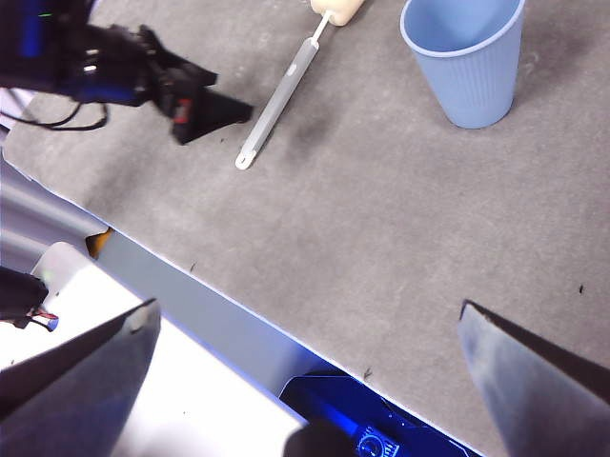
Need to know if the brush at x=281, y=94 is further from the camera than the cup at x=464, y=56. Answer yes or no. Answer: yes
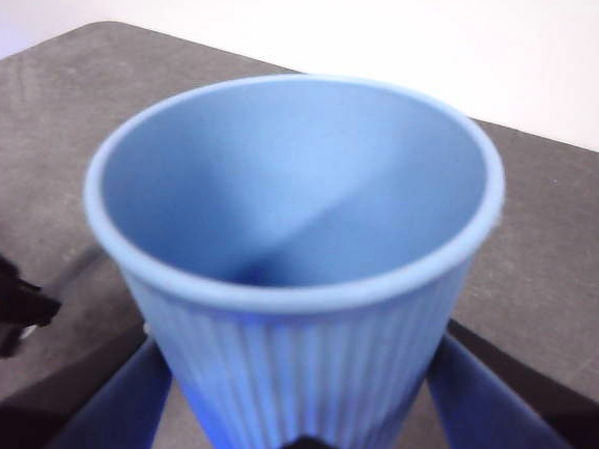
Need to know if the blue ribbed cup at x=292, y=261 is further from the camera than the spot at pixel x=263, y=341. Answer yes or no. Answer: yes
